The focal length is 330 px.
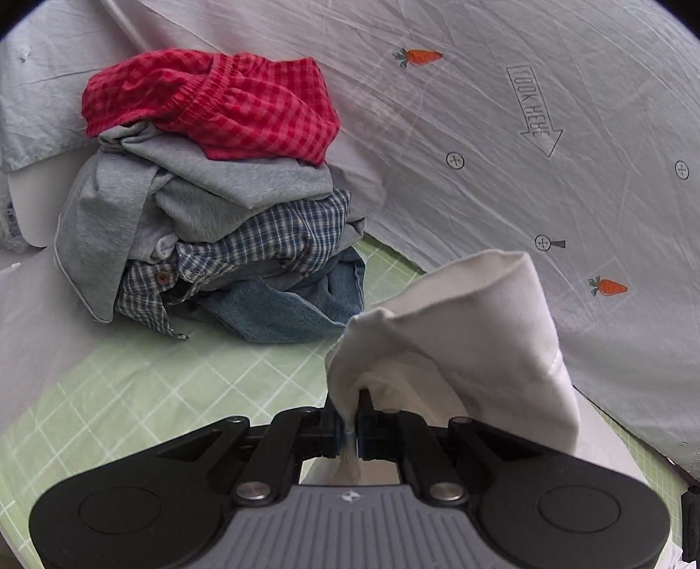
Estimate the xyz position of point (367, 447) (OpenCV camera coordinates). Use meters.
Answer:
(0.006, 0.041, 0.099)

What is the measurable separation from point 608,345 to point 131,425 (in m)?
0.694

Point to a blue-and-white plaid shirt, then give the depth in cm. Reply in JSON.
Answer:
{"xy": [271, 237], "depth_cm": 28.9}

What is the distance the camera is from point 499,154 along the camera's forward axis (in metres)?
0.408

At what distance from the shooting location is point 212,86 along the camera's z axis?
207 millimetres

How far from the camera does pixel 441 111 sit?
0.406 m

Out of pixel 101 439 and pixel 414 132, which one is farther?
pixel 414 132

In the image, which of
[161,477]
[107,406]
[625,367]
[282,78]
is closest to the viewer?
[161,477]

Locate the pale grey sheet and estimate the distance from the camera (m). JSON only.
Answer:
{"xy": [525, 131], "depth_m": 0.369}

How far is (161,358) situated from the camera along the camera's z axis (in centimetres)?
29.9

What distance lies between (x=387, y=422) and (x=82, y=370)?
32.5cm

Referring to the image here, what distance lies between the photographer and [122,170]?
0.693 feet

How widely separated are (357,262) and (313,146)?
207mm

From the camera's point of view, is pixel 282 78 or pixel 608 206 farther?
pixel 608 206

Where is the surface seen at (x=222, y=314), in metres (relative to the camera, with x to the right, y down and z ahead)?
(-0.128, -0.006, 0.313)

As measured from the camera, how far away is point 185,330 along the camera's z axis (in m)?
0.330

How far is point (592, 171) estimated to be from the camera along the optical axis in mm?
344

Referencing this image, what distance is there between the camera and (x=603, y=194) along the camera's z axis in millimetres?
351

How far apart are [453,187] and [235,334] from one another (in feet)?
1.285
